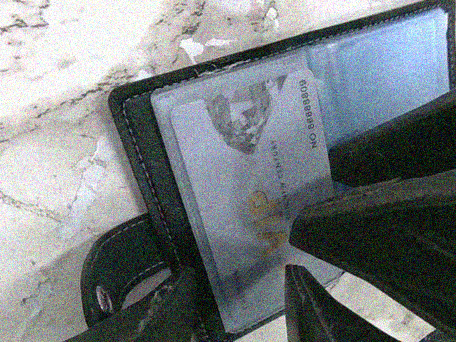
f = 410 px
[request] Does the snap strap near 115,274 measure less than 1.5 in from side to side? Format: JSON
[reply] {"answer": true}
